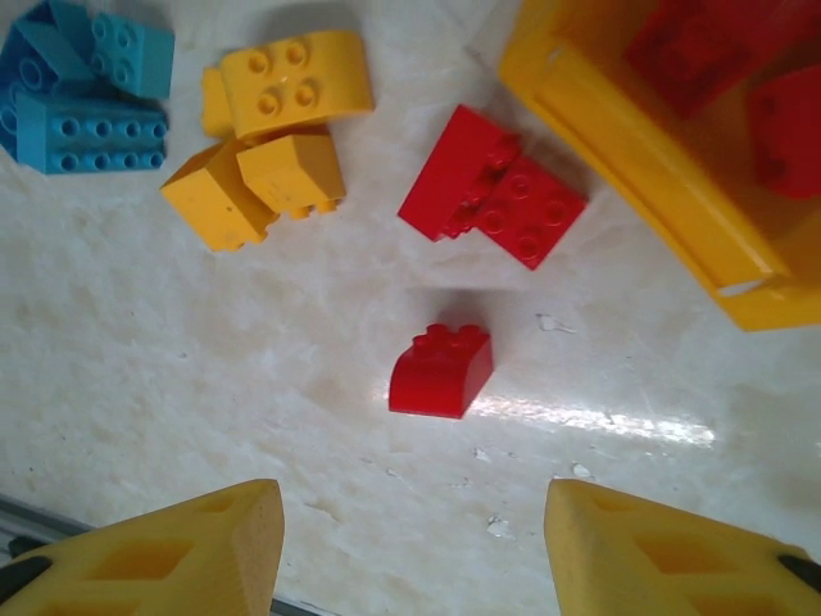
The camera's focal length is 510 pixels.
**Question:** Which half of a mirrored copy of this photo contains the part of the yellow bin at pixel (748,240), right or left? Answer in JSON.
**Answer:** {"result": "left"}

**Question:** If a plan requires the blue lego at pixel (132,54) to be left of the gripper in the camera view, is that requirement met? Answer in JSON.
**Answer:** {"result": "yes"}

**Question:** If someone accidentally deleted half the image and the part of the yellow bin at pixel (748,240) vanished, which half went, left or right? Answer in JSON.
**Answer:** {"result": "right"}

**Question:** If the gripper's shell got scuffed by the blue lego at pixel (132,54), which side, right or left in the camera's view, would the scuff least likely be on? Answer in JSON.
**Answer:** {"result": "right"}

